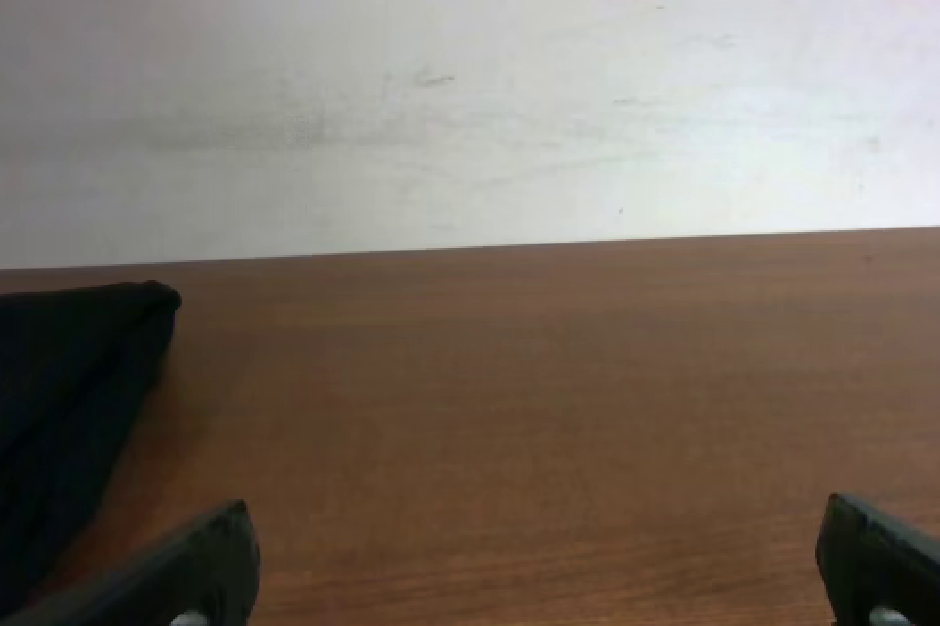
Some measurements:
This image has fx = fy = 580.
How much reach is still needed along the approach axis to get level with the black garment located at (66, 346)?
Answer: 21.4 centimeters
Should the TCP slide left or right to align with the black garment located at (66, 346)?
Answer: Left
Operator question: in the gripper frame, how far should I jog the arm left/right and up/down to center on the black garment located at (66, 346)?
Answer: Left 26.9 centimeters; down 8.4 centimeters
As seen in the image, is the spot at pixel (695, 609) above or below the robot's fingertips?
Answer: Below
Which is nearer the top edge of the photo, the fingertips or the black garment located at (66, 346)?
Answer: The black garment located at (66, 346)
